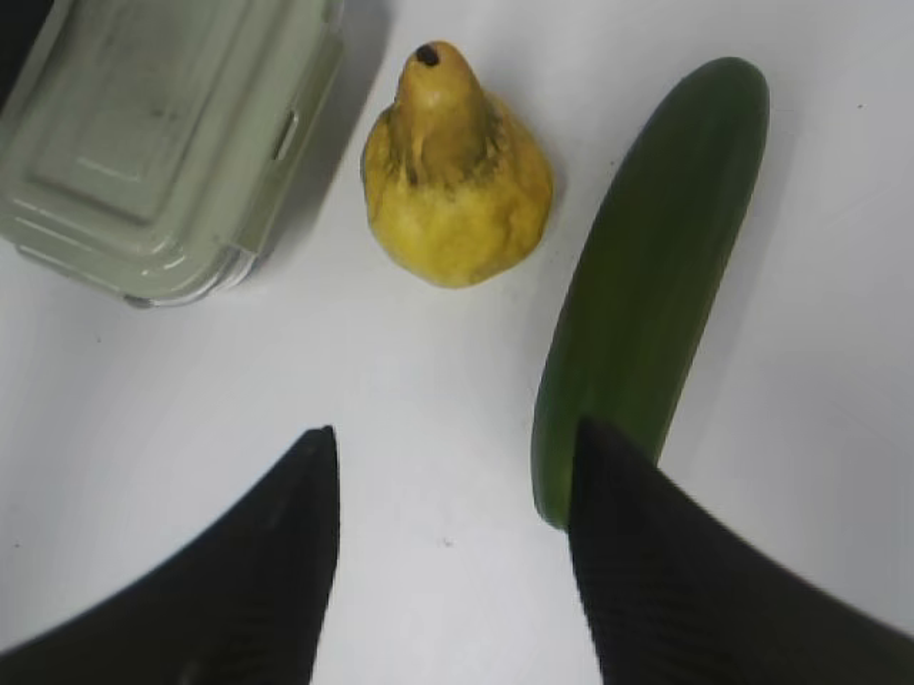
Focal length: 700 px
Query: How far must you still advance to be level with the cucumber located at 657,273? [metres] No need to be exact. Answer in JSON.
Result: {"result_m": 0.12}
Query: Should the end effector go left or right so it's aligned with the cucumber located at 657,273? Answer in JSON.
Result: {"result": "right"}
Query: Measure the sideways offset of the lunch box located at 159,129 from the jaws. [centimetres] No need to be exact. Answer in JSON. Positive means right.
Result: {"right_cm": -10}
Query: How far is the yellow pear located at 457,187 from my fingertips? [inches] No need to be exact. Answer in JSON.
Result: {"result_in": 5}
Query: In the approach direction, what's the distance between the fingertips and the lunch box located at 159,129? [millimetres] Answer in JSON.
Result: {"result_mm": 159}
